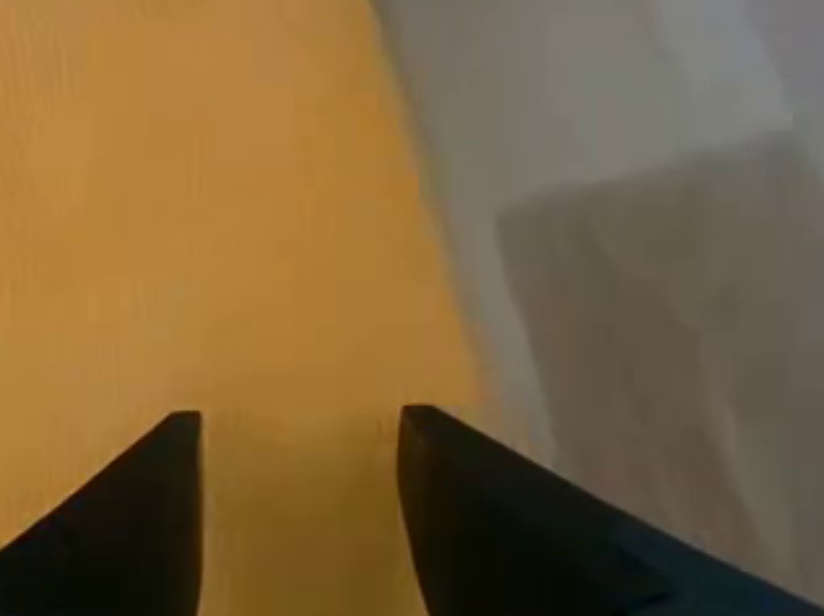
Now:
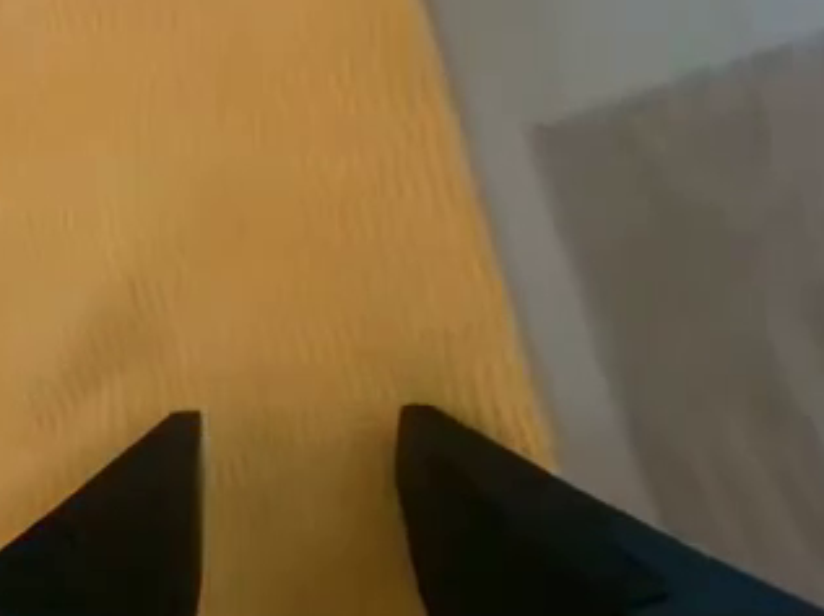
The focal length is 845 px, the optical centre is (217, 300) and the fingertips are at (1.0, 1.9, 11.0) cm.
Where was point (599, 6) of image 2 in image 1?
[558, 105]
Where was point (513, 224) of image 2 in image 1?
[477, 300]
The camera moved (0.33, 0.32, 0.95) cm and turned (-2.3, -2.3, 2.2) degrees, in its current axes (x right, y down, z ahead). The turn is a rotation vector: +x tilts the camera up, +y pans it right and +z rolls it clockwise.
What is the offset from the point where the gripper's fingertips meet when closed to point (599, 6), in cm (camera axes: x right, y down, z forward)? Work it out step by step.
Match in image 1: (558, 105)
Lens distortion: small
With the camera's turn undone = (558, 105) rotated by (2.3, 2.3, -2.2) degrees = (593, 51)
Shift in y = 51 - 6 = 45 px
Pixels from centre = 51 - 300 = -249 px
Depth = (focal length · move down - pixels from centre · move ahead) / shift = (845 · 0.32 - (-249) · 0.95) / 45 = (270.4 - (-236.55)) / 45 = 506.95 / 45 = 11.3 cm
Right of the camera = (x - centre x) · depth / focal length = (599 - 217) · 11.3 / 845 = 5.1 cm
Down from the camera = (y - centre y) · depth / focal length = (6 - 300) · 11.3 / 845 = -3.9 cm
Offset = (right, down, depth) - fingertips = (5.1, -3.9, 11.3) - (1.0, 1.9, 11.0) = (4.1, -5.8, 0.3) cm
Would closing now pinch that exact spot? no
